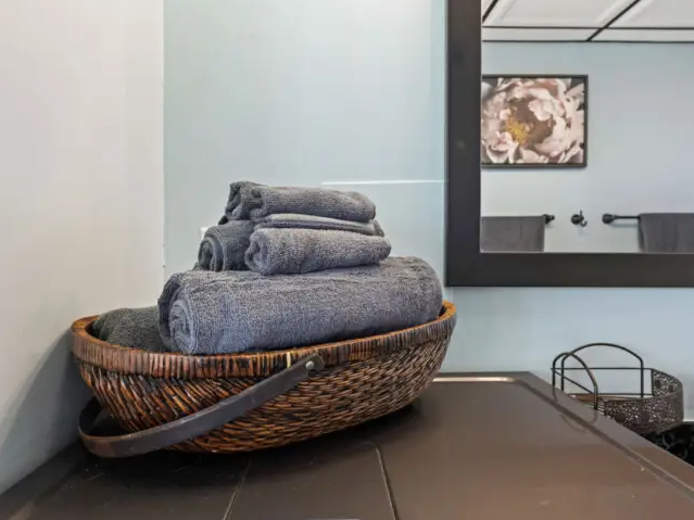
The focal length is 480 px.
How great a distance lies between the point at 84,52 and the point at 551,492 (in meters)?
0.77

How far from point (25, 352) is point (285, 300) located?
11.5 inches

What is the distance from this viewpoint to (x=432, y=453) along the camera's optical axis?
56 centimetres

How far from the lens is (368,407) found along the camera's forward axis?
58 centimetres

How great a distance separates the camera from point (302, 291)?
0.51 metres

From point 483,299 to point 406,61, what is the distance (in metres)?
0.48

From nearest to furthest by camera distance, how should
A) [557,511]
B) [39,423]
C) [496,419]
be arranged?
[557,511], [39,423], [496,419]

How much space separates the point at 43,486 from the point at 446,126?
821 millimetres

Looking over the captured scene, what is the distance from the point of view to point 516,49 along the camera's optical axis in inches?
36.2

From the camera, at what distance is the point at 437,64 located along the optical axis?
0.93 metres

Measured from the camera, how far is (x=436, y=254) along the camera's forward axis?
93 centimetres

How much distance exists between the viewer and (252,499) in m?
0.45

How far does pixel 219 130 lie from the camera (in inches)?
36.1

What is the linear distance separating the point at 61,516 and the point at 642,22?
1184 millimetres

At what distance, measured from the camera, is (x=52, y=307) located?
22.1 inches

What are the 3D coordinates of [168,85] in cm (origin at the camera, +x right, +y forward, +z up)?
(-34, 91, 34)

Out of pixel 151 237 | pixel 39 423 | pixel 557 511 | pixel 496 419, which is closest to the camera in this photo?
pixel 557 511

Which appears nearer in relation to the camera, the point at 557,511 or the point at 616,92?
the point at 557,511

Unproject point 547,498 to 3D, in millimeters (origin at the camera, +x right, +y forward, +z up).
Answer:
(188, 451, -224)

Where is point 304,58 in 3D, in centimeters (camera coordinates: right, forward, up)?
(-8, 92, 39)

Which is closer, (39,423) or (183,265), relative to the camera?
(39,423)

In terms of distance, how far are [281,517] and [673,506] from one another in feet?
1.17

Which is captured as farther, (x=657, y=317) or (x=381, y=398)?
(x=657, y=317)
